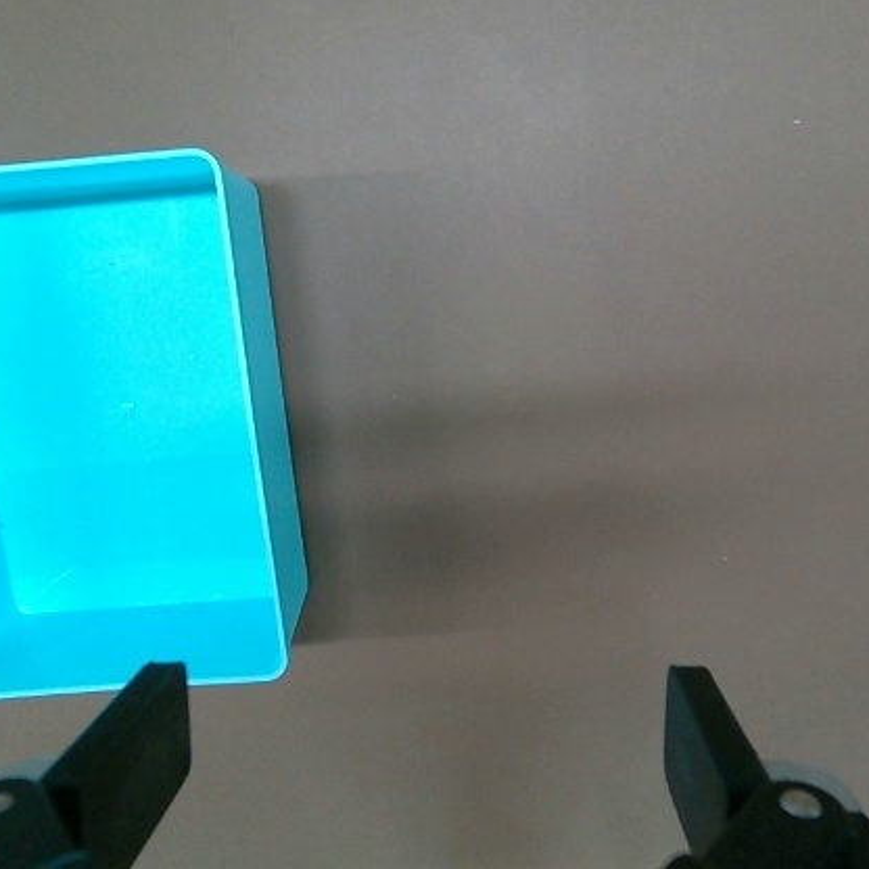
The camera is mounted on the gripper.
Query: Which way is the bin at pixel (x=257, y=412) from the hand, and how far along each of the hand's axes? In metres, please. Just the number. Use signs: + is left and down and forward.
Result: (0.124, -0.013, 0.320)
